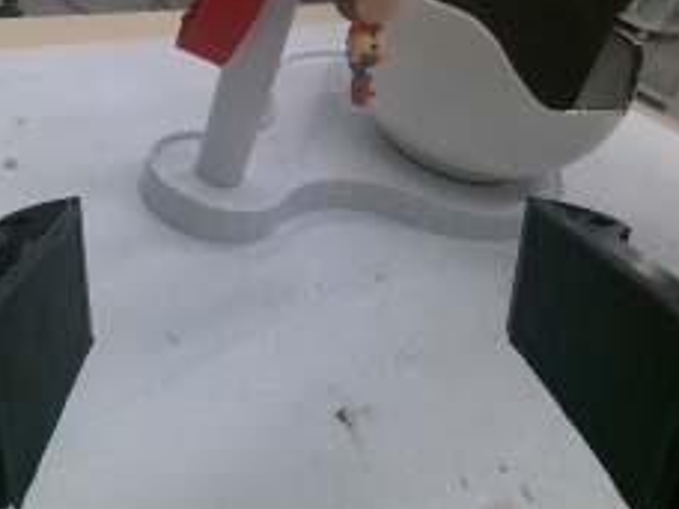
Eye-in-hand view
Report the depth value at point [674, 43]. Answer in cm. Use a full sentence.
Measured from the camera, point [674, 43] is 376.2 cm away.
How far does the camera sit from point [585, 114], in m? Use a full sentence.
Along the camera's viewing axis, point [585, 114] is 0.283 m out.
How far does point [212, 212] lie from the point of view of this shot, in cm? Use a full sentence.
In camera coordinates, point [212, 212] has a depth of 23.8 cm.
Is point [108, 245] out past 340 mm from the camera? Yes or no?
No.
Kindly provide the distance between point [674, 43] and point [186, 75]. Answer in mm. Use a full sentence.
The straight-line distance between point [674, 43] and point [186, 75] is 4039 mm.
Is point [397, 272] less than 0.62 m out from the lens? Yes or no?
Yes.
